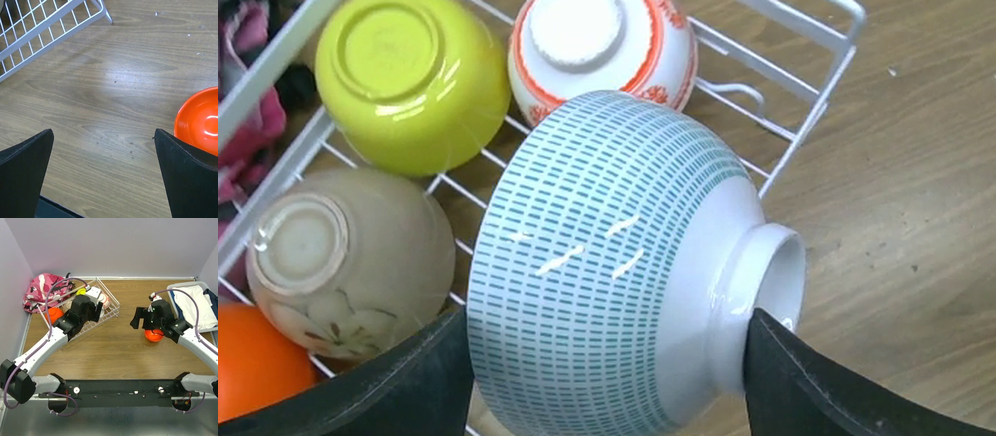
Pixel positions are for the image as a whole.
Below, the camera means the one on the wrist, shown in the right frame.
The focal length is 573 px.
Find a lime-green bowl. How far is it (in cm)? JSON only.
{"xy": [406, 78], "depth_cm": 30.2}
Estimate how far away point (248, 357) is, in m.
0.30
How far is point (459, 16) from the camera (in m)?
0.31
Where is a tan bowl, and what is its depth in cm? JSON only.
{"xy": [349, 258], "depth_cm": 27.9}
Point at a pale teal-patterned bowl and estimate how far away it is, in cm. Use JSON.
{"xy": [605, 258], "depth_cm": 12.8}
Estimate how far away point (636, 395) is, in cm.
13.5
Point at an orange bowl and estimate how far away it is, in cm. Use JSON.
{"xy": [224, 366], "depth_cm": 29.2}
